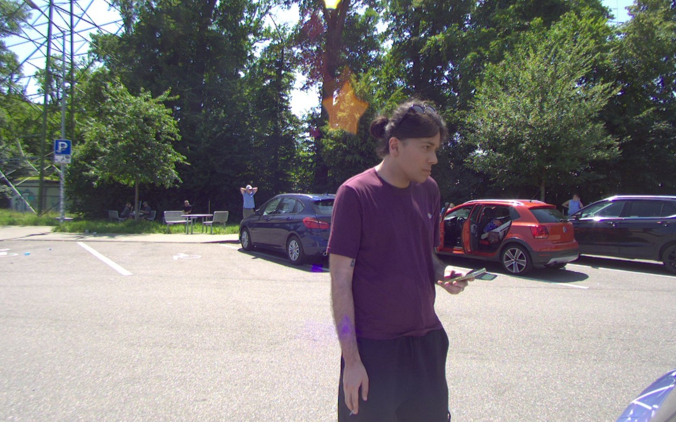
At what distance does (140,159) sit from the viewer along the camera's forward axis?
55.9 ft

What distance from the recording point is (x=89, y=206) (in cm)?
2980

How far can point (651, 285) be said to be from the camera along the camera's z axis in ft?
24.9

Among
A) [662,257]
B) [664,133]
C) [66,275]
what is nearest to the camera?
[66,275]

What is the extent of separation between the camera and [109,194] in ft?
94.3

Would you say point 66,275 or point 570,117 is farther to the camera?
point 570,117

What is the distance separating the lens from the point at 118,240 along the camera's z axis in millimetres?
13357

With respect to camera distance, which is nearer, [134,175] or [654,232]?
[654,232]

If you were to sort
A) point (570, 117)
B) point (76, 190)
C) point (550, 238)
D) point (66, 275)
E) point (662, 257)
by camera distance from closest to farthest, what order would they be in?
1. point (66, 275)
2. point (550, 238)
3. point (662, 257)
4. point (570, 117)
5. point (76, 190)

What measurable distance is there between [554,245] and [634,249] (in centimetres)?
264

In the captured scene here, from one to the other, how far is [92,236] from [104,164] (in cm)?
518

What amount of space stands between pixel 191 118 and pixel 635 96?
2551 centimetres

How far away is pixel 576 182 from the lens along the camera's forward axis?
861 inches

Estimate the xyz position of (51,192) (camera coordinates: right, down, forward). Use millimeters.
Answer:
(-26222, -1590, 36376)

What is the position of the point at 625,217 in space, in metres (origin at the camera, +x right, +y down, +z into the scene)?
(6.35, 0.14, 9.61)

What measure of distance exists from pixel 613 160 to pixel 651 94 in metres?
5.74

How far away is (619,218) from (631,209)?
0.29 metres

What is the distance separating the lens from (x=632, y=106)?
21238mm

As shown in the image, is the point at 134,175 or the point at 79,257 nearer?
the point at 79,257

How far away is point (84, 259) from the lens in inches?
370

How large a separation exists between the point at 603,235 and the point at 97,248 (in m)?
12.9

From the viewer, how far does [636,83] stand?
23.0m

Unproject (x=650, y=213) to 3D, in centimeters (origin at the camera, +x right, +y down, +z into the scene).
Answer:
(676, 4, 946)
